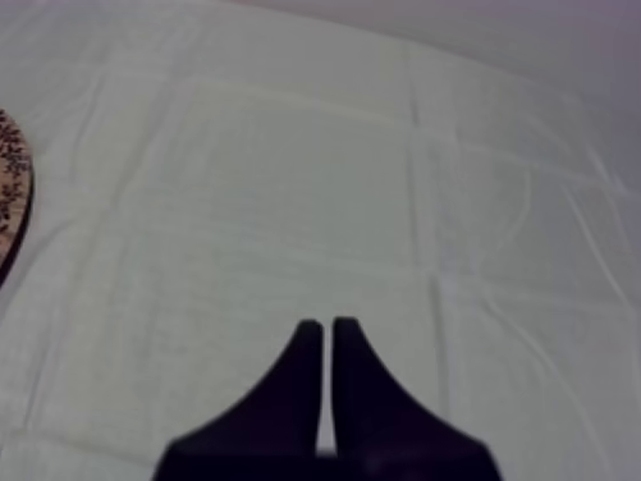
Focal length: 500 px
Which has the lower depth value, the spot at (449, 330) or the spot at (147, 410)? the spot at (147, 410)
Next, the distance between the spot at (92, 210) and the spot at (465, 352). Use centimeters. ~27.9 cm
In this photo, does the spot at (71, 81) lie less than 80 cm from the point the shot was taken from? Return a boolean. true
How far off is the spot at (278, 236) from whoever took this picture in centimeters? ~35.2 cm
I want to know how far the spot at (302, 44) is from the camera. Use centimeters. ~54.6 cm
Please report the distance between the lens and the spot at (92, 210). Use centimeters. ~33.6 cm
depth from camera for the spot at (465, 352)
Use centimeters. ~31.5 cm
